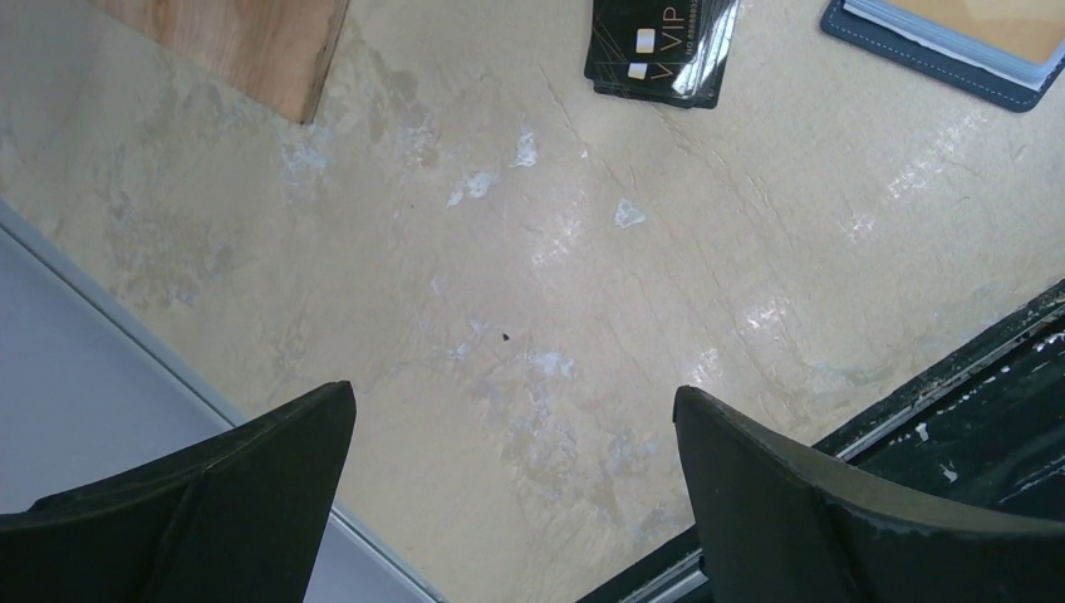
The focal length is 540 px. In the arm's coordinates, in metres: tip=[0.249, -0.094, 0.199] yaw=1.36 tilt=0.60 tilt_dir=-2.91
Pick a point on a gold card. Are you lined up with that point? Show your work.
Gold card: pixel (1019, 25)
Going straight down, the gripper lands at: (614, 257)
Error right in the picture ≈ 0.171 m
Error up in the picture ≈ 0.116 m
Picture right, in the arm's axes = (cos(yaw), sin(yaw)) = (cos(1.36), sin(1.36)) = (0.209, 0.978)
Picture up, in the arm's axes = (-sin(yaw), cos(yaw)) = (-0.978, 0.209)
Move = error right × picture right + error up × picture up = 0.171 × (0.209, 0.978) + 0.116 × (-0.978, 0.209) = (-0.078, 0.191) m
Target = tip + move = (0.249, -0.094) + (-0.078, 0.191) = (0.171, 0.097) m
Length of the move = √((-0.078)² + 0.191²) = 0.206 m
Lined up (within 0.02 m)? 0.206 ≥ 0.02, so no
